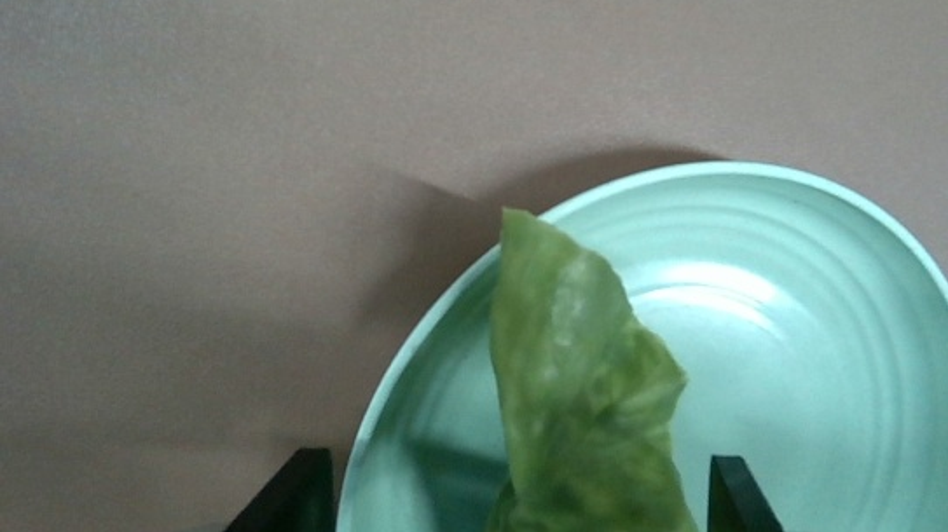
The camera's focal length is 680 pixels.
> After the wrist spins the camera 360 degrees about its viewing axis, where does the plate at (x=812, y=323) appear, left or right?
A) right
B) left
A
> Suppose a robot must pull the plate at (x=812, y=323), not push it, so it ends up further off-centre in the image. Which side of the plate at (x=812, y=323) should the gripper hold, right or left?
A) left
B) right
B
